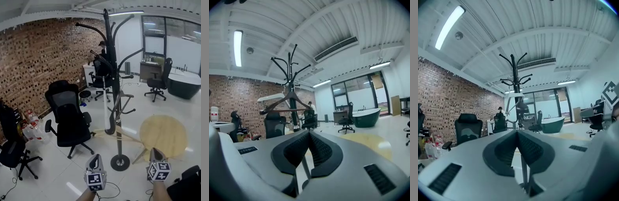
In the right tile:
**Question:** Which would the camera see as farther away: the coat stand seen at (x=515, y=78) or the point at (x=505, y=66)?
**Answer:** the point at (x=505, y=66)

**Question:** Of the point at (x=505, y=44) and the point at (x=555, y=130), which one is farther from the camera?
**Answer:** the point at (x=555, y=130)

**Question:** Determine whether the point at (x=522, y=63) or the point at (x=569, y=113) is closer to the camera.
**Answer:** the point at (x=522, y=63)

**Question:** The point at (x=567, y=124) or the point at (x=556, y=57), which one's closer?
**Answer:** the point at (x=556, y=57)

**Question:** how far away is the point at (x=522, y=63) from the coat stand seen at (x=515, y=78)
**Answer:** about 241 centimeters

